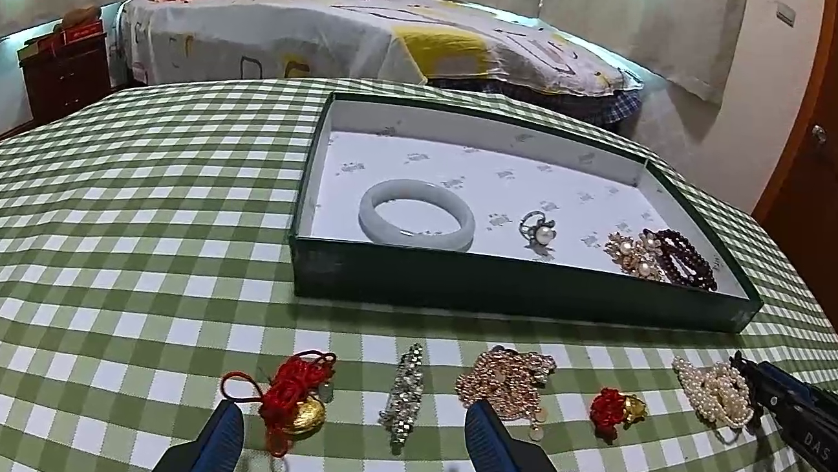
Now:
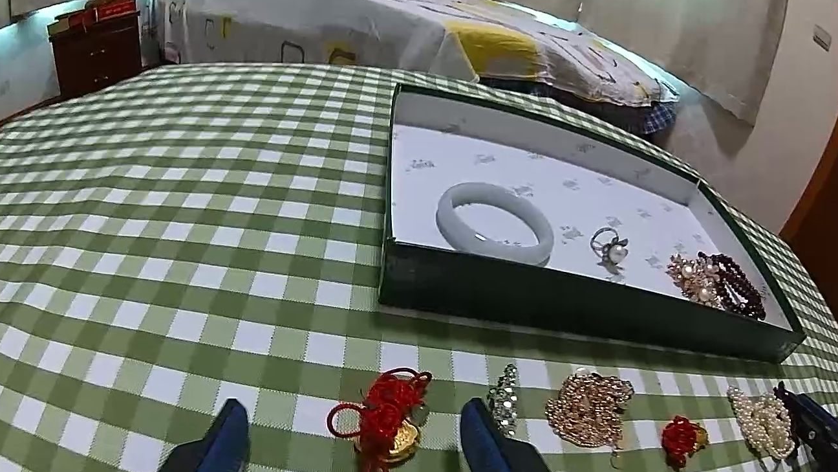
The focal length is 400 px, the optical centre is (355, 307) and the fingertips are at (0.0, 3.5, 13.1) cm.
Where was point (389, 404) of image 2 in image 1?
[289, 380]
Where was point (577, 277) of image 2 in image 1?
[498, 259]
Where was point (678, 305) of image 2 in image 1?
[613, 280]
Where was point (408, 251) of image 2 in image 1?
[318, 246]
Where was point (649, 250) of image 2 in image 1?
[587, 230]
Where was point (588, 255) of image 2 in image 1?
[516, 239]
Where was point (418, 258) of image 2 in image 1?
[328, 252]
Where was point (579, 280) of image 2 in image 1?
[501, 262]
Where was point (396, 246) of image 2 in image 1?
[303, 242]
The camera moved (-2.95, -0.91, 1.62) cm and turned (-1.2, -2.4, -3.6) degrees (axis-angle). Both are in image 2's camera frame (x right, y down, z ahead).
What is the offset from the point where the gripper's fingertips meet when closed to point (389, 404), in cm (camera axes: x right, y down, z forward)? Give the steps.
In image 1: (289, 380)
Lens distortion: small
Without the rotation = (289, 380) rotated by (1.2, 2.4, 3.6) degrees = (302, 367)
Shift in x = 302 - 389 = -87 px
Pixels from centre = 302 - 355 = -53 px
Depth = (focal length × move right - pixels from centre × move ahead) / shift = (400 × (-2.95) - (-53) × 1.62) / (-87) = (-1180 - (-85.86)) / (-87) = -1094.14 / (-87) = 12.6 cm
Right of the camera = (x - centre x) × depth / focal length = (389 - 355) × 12.6 / 400 = 1.1 cm
Down from the camera = (y - centre y) × depth / focal length = (404 - 307) × 12.6 / 400 = 3.1 cm
Offset = (right, down, depth) - fingertips = (1.1, 3.1, 12.6) - (0.0, 3.5, 13.1) = (1.1, -0.4, -0.5) cm
Between the fingers? yes
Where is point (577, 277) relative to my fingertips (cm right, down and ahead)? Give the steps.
In image 1: (498, 259)
Lens distortion: too large to triangulate
Depth ≈ 14.3 cm
Right of the camera ≈ 8.9 cm
Down from the camera ≈ -1.2 cm
Offset = (right, down, depth) - fingertips = (8.9, -1.2, 14.3) - (0.0, 3.5, 13.1) = (8.9, -4.7, 1.2) cm
Between the fingers? no
